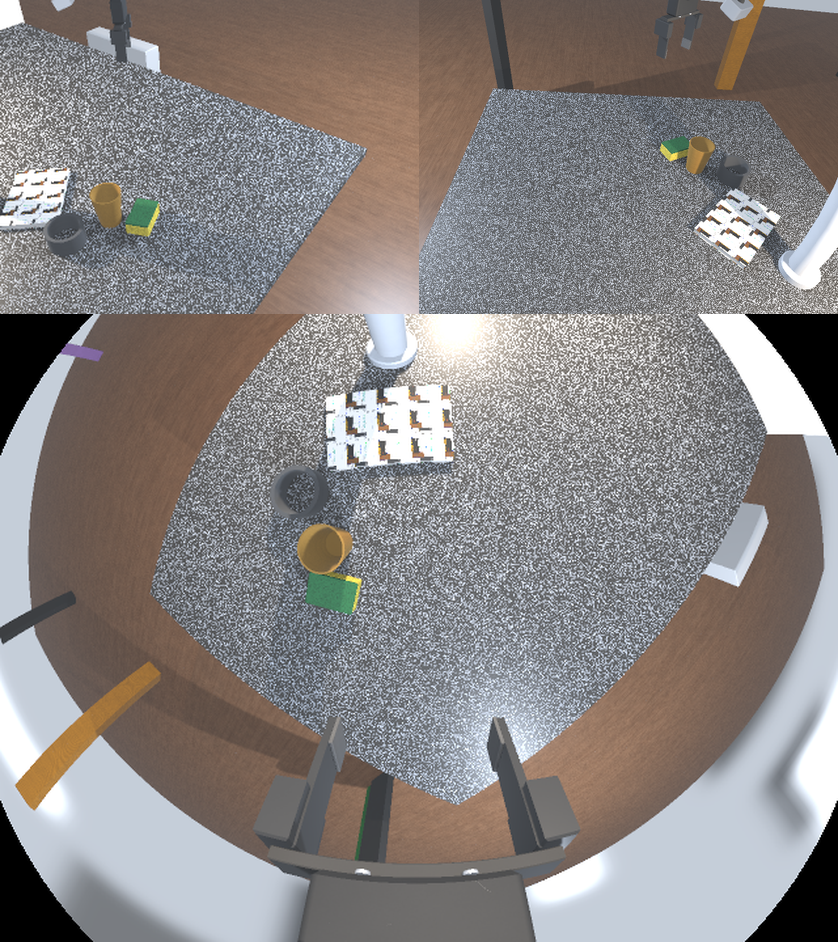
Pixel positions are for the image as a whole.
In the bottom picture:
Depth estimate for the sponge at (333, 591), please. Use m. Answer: 0.468 meters
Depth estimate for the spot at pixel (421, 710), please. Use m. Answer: 0.606 meters
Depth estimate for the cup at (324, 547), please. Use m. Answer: 0.462 meters
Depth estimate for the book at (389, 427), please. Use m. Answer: 0.380 meters
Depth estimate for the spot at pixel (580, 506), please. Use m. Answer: 0.433 meters
